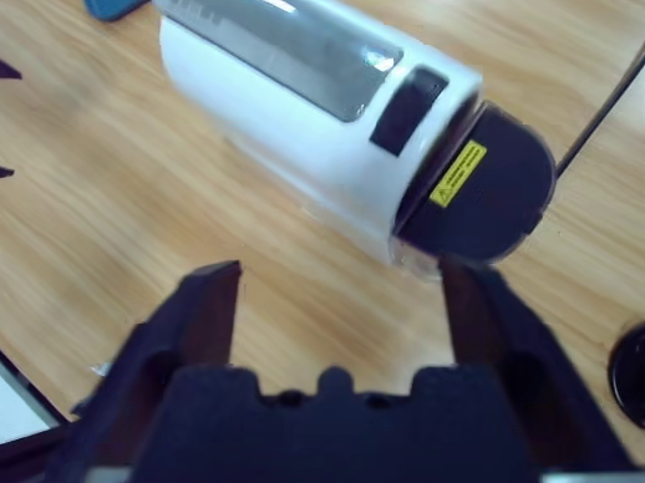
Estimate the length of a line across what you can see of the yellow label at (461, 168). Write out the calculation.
Actual size ~ 4.6 cm
Edge pixels: (436, 203), (478, 145)
Apparent size = sqrt((478 - 436)**2 + (203 - 145)**2) = 72 px
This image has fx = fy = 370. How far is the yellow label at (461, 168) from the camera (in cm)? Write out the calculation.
Distance = focal length * actual size / apparent size = 370 * 4.6 / 72 = 23.6 cm
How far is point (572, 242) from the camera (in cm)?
37.9
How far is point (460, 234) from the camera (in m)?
0.235
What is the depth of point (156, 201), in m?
0.463
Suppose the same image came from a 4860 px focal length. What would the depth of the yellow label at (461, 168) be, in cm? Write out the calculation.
Distance = focal length * actual size / apparent size = 4860 * 4.6 / 72 = 310.5 cm
